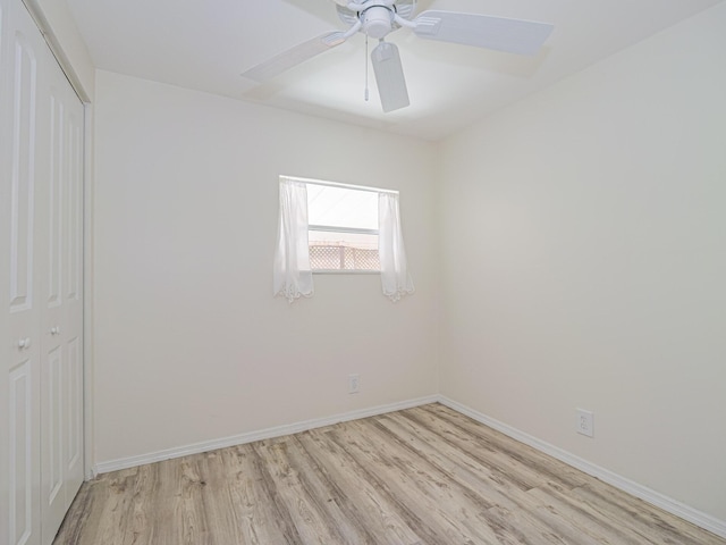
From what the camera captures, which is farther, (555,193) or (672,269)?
(555,193)

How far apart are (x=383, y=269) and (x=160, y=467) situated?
2069 mm

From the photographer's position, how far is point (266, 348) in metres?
2.69

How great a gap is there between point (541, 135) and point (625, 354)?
4.83 ft

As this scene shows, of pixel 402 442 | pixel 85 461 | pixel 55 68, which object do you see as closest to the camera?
pixel 55 68

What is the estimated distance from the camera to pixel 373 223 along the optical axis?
126 inches

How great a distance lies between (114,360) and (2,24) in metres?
1.75

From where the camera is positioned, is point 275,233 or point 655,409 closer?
point 655,409

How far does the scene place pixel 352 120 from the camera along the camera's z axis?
298cm

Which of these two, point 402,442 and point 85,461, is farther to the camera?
point 402,442

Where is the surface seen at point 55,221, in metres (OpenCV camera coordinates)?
(-1.37, -0.22, 1.65)

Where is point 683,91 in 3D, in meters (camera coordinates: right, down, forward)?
(1.57, -0.89, 1.82)

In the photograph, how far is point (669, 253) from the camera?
1.86 m

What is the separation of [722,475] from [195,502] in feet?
8.28

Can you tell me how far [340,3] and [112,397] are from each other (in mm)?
2417

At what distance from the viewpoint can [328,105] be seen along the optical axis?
8.90 feet

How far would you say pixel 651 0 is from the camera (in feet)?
5.49

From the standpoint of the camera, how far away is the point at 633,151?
2.01m

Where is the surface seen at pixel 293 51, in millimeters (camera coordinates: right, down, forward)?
(-281, -888, 1493)

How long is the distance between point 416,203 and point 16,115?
269 centimetres

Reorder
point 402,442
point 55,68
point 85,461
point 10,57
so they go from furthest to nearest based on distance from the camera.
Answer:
point 402,442, point 85,461, point 55,68, point 10,57

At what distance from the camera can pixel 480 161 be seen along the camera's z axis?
3000 millimetres

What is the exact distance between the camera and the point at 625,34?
6.28 feet
